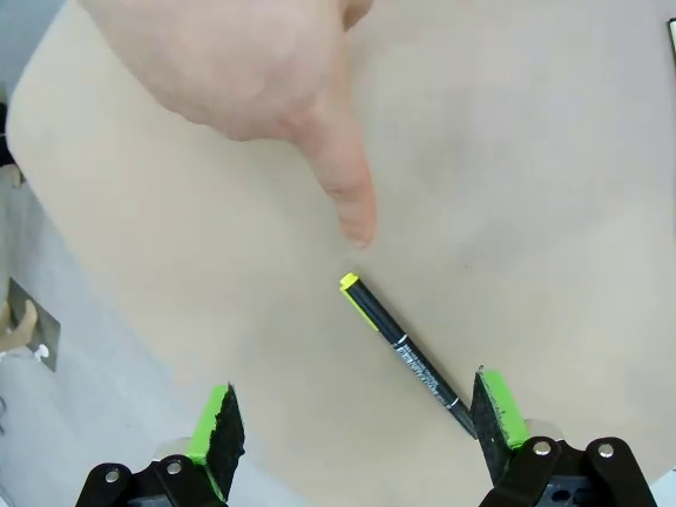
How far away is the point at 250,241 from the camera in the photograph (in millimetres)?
253

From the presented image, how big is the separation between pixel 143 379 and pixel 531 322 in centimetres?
147.0

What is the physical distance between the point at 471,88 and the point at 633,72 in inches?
3.98

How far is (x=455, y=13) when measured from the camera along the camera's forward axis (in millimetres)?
203

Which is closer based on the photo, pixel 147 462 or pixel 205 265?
pixel 205 265

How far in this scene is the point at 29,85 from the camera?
0.272 metres

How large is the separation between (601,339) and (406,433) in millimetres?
137

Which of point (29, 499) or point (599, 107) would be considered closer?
point (599, 107)

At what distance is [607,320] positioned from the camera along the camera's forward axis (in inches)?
8.49

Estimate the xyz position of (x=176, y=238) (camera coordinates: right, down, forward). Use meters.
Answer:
(-0.105, -0.010, 0.264)

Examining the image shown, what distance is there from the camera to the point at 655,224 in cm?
19.9

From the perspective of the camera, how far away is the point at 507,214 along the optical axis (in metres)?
0.218

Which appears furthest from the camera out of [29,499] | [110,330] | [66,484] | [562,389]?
[29,499]

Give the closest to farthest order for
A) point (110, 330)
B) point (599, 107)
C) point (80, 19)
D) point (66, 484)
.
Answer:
point (599, 107) → point (80, 19) → point (110, 330) → point (66, 484)

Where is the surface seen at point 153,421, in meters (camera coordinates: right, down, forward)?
(-0.699, 0.634, 1.415)

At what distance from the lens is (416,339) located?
24.3 centimetres

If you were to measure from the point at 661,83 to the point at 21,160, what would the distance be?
0.472 metres

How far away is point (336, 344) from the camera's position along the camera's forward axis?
0.254m

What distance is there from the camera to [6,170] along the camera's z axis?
1.384 meters

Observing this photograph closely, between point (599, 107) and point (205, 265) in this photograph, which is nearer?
point (599, 107)

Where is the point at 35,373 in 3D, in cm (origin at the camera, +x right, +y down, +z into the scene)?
(-139.8, 55.1, 155.7)

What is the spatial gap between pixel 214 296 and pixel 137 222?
7.5 cm

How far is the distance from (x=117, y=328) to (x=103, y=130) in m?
1.311
